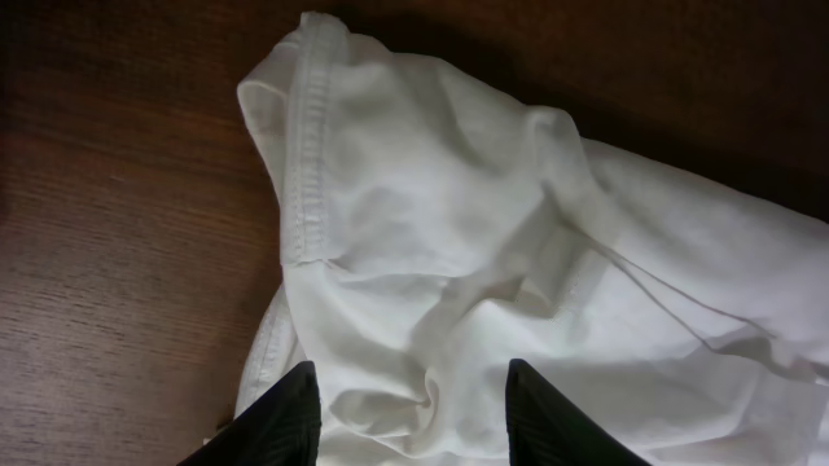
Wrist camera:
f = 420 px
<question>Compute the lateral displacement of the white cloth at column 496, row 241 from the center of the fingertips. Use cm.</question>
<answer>right: 2.9 centimetres</answer>
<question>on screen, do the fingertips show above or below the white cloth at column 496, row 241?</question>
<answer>below</answer>
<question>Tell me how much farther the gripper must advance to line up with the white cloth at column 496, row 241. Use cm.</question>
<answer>6.1 centimetres</answer>
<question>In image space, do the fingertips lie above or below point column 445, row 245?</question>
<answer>below</answer>
